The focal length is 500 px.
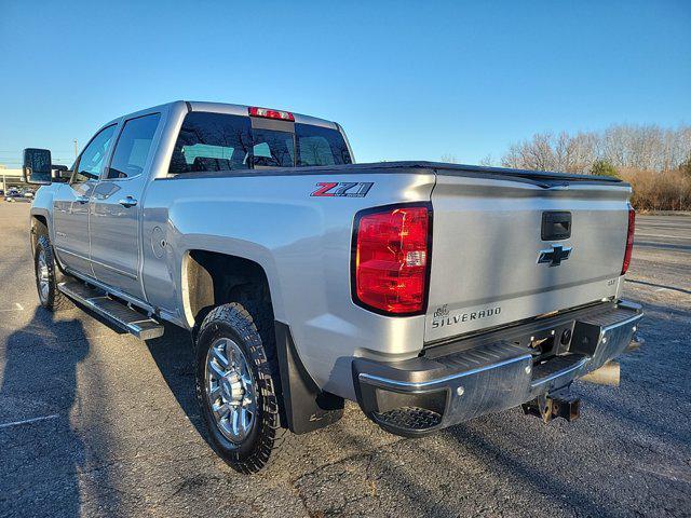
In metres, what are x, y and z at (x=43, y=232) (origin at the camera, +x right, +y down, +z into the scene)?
(-3.79, -0.33, 6.25)

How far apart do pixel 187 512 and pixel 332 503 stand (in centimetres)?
71

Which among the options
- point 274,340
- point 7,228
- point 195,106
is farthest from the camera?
point 7,228

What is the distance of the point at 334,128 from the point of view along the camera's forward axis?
502 centimetres

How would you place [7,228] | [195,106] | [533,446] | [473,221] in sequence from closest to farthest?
1. [473,221]
2. [533,446]
3. [195,106]
4. [7,228]

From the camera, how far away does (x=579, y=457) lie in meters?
2.96

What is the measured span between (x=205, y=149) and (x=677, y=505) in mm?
3758

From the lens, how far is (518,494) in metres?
2.58

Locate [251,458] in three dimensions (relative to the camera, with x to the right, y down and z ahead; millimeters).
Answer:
(-503, 1060, 2650)

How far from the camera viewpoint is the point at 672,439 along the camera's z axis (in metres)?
3.16

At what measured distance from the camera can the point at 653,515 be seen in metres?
2.41

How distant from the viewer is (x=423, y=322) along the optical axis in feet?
6.87

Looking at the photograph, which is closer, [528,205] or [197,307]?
[528,205]

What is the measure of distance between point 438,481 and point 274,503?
88 centimetres

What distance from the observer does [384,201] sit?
79.0 inches

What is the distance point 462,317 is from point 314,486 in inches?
48.1

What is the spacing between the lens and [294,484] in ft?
8.73

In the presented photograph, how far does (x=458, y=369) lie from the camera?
206cm

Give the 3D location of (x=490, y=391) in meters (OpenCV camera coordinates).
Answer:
(0.62, 0.57, 2.13)

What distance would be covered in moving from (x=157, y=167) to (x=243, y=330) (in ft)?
5.57

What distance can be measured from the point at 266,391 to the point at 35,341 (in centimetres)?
377

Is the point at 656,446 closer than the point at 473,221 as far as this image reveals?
No

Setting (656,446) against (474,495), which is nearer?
(474,495)
